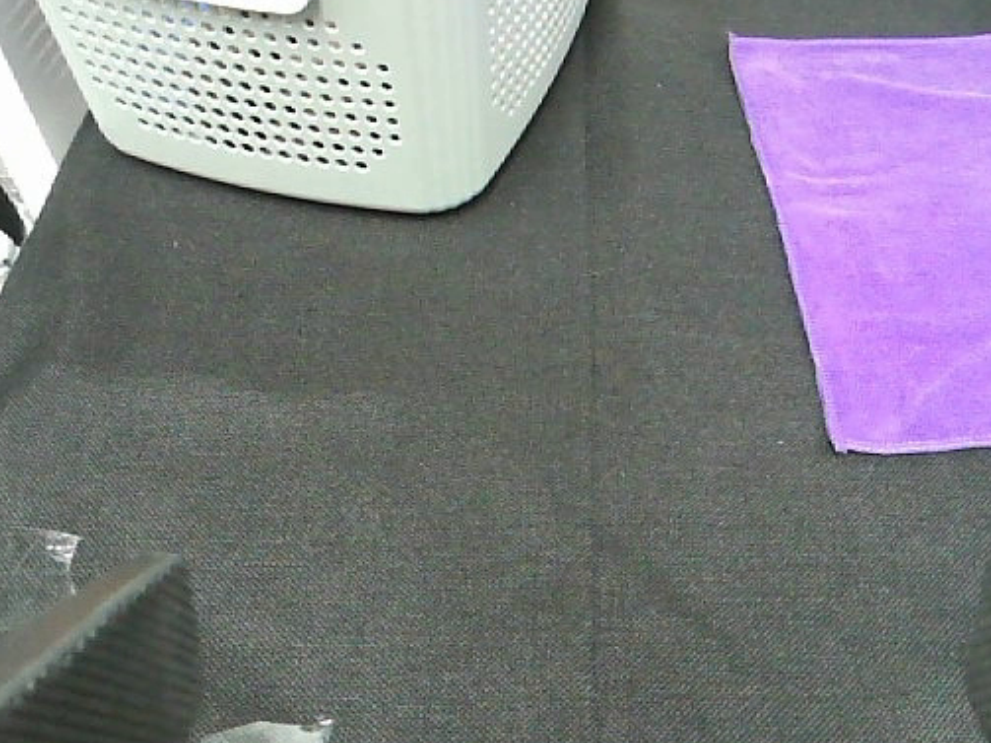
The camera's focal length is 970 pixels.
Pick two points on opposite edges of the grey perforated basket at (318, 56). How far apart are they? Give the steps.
Real size ≈ 26.3 cm
Edge pixels: (73, 75), (556, 75)
Size in pixels = 556 − 73 = 483 px
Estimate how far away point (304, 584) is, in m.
0.396
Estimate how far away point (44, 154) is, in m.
0.583
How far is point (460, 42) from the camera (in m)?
0.457
